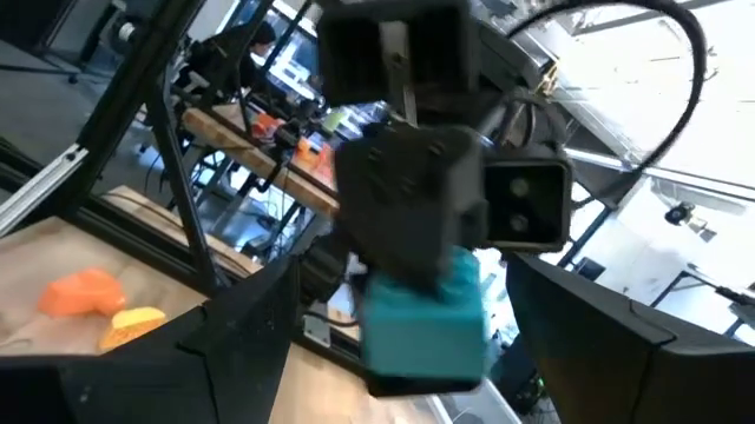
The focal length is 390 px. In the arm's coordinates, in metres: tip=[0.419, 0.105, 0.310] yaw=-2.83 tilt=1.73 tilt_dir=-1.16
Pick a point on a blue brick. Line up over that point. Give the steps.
Blue brick: at (426, 318)
Going straight down, the gripper lands at: (413, 275)
Error right in the image ≈ 0.005 m
Error up in the image ≈ -0.016 m
Image right, in the arm's axes = (cos(yaw), sin(yaw)) = (cos(-2.83), sin(-2.83)) = (-0.952, -0.307)
Image up, in the arm's axes = (-sin(yaw), cos(yaw)) = (0.307, -0.952)
Move = error right * image right + error up * image up = 0.005 * (-0.952, -0.307) + (-0.016) * (0.307, -0.952) = (-0.010, 0.014) m
Target = tip + move = (0.419, 0.105) + (-0.010, 0.014) = (0.409, 0.119) m
Length of the move = sqrt((-0.010)^2 + 0.014^2) = 0.017 m
Lined up to begin with (within 0.02 m)? 0.017 < 0.02, so yes
